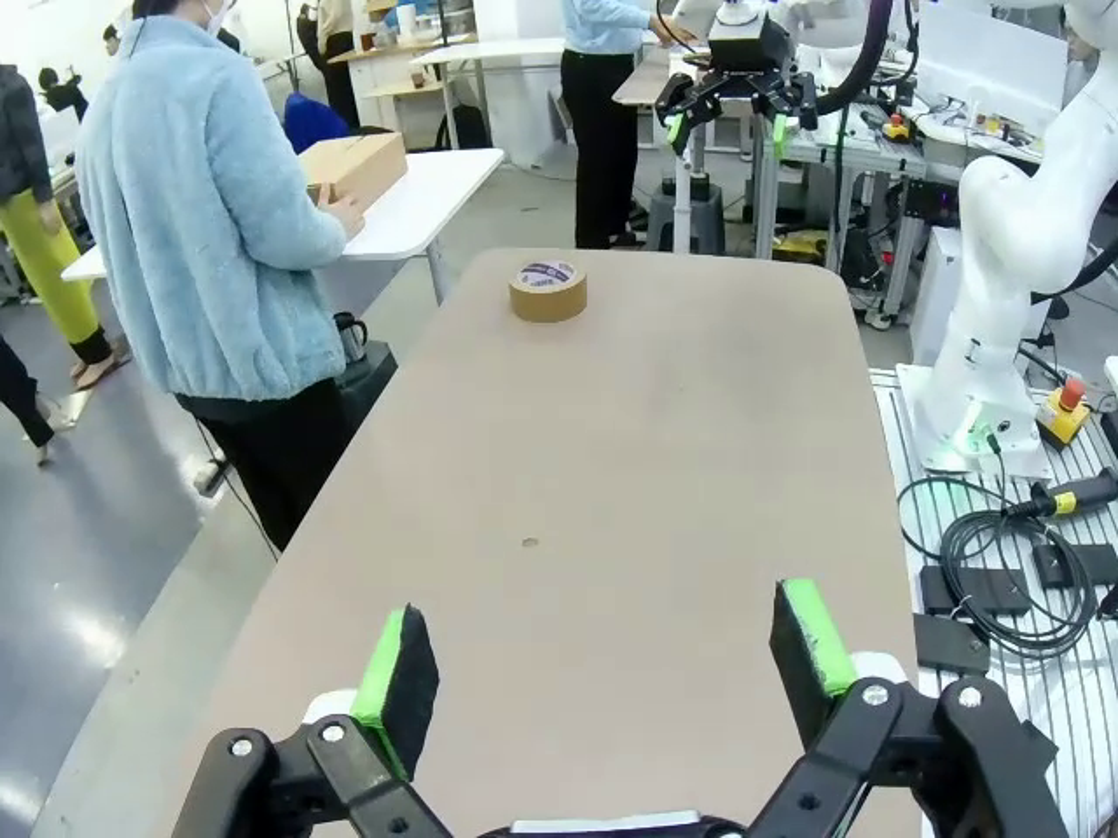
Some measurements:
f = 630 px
Estimate the tape roll near [549, 288]'s real width, not how big it looks in the image. approximately 0.104 m
How much distance lies between the tape roll near [549, 288] and the cardboard box near [355, 166], point to point? approximately 0.665 m
Is the tape roll near [549, 288] farther from the camera than the cardboard box near [355, 166], or is it the other way around? the cardboard box
